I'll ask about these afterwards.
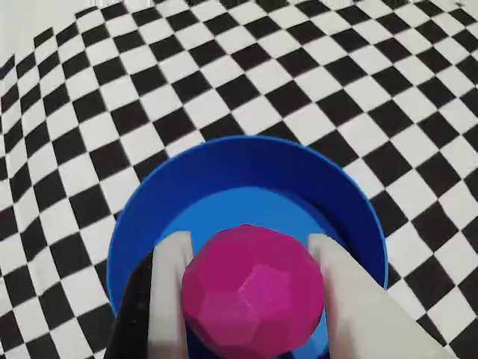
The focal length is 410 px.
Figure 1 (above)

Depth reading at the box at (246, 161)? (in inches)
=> 6.9
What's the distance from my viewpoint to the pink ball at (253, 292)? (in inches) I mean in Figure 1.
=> 3.1
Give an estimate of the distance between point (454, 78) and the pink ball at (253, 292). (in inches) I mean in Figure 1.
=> 8.1
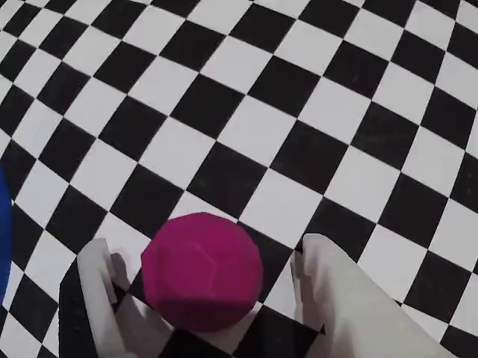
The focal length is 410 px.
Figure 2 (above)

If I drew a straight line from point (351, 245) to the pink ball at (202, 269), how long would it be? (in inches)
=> 2.1
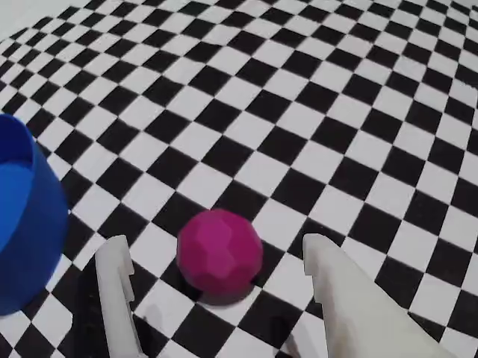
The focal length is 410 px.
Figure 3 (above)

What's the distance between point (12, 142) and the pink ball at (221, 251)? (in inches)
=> 5.6
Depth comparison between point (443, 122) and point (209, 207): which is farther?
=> point (443, 122)
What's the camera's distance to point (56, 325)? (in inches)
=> 5.9
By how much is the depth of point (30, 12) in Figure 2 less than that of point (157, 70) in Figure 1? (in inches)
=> 3.0
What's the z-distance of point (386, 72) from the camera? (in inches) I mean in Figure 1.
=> 8.9
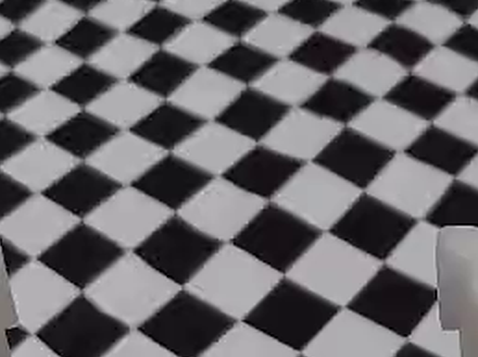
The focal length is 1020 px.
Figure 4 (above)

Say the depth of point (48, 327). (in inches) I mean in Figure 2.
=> 4.6
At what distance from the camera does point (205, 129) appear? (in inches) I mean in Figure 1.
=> 8.4
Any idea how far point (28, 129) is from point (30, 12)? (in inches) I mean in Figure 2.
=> 2.9
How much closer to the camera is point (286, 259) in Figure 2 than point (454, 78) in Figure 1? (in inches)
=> 3.9
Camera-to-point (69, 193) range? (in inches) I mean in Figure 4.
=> 12.2
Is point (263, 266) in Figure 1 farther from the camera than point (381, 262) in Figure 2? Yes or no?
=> No.
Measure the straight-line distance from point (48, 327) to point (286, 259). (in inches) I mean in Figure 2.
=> 3.6
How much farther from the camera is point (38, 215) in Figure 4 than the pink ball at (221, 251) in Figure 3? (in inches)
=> 6.3
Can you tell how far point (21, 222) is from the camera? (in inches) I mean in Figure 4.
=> 11.8
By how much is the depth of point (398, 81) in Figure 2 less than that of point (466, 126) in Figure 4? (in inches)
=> 7.2
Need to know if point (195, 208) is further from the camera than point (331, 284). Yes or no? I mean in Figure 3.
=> Yes.
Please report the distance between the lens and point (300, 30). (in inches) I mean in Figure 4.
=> 14.6
